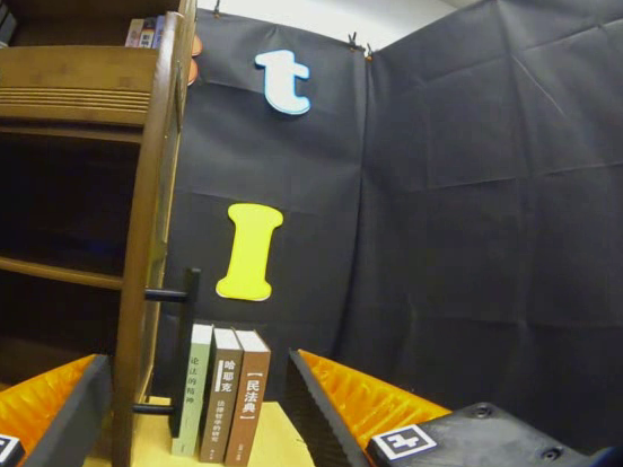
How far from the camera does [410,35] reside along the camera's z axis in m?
1.095

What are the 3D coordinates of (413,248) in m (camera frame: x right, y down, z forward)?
(0.290, 0.053, 0.997)

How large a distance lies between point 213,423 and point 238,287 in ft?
1.843

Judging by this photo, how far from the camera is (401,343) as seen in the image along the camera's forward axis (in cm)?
95.2

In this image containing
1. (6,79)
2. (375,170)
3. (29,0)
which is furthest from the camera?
(375,170)

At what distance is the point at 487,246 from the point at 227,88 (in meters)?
0.917

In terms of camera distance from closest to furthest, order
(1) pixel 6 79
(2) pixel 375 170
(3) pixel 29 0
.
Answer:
(1) pixel 6 79 < (3) pixel 29 0 < (2) pixel 375 170

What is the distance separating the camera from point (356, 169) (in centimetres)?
120.1

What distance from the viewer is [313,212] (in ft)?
3.718

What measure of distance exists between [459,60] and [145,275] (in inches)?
42.81

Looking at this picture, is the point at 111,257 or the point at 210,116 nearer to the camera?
the point at 111,257

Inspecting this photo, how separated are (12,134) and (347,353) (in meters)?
1.091

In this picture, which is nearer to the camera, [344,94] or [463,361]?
[463,361]

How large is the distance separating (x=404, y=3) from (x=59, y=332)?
276.4cm

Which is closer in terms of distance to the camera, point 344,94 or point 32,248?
point 32,248

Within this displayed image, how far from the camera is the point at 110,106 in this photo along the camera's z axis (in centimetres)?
40.7

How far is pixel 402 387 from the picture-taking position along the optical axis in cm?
90.0

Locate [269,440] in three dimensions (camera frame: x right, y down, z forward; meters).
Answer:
(-0.045, 0.482, 0.635)

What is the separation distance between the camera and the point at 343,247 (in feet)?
3.835

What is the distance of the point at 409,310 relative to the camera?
3.147 feet

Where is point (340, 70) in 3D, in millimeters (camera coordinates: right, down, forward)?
(144, -671, 1237)

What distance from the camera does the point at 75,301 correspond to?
725 mm

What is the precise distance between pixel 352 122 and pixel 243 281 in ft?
2.320
